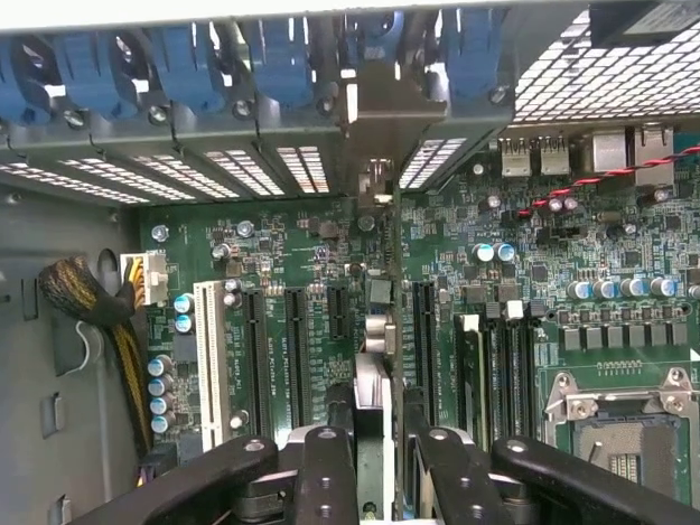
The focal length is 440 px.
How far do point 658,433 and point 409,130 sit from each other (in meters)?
0.208

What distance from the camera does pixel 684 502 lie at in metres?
0.215

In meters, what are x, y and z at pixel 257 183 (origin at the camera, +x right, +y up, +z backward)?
(-0.036, 0.031, -0.171)

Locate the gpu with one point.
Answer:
(376, 328)

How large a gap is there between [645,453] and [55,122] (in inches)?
10.81

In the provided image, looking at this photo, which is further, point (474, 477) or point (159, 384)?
point (159, 384)

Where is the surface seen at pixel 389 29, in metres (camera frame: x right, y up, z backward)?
(0.009, 0.051, -0.096)

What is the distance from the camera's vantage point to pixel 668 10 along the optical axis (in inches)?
2.93

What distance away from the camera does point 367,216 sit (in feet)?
0.702

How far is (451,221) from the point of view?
216 mm

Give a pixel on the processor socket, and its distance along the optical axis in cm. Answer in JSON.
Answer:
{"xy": [624, 418], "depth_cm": 21.4}

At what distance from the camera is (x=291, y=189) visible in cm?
19.3

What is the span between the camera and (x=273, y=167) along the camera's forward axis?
145 millimetres

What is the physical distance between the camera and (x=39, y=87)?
0.327 ft

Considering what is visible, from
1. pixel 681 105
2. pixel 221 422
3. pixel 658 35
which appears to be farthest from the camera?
pixel 221 422

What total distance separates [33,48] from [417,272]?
166 mm

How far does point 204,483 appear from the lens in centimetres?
8.6

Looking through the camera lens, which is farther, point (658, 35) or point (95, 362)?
point (95, 362)

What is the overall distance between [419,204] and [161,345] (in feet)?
0.473
